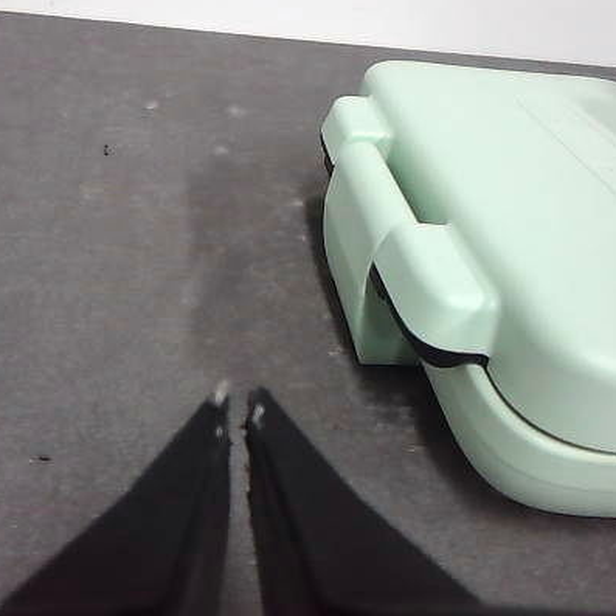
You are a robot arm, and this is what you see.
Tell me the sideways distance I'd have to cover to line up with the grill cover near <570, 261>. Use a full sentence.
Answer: The left/right displacement of the grill cover near <570, 261> relative to the tool tip is 0.109 metres right.
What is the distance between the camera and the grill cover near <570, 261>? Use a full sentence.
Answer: The depth at the grill cover near <570, 261> is 0.235 metres.
